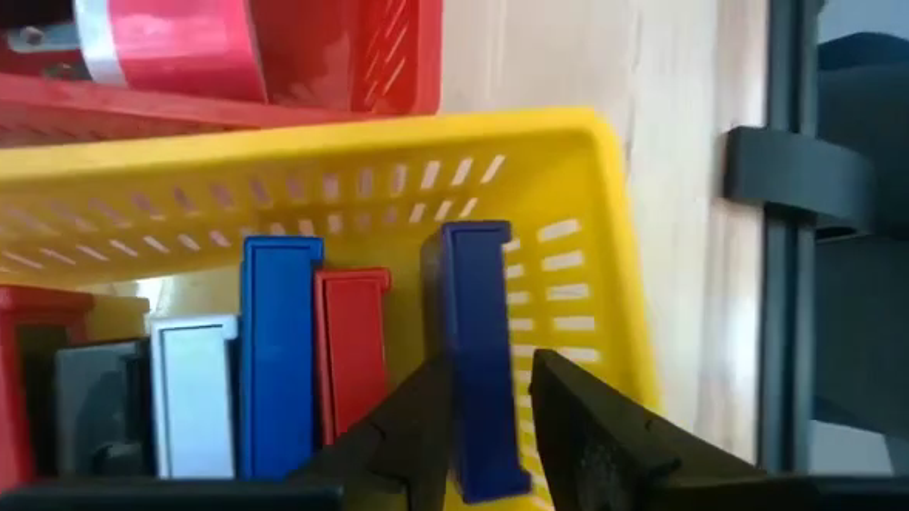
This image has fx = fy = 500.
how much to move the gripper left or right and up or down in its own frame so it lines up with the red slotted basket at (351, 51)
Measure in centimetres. left: 3.9, then up: 6.9
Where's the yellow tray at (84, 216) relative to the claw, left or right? left
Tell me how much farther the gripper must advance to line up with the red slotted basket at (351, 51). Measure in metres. 0.064
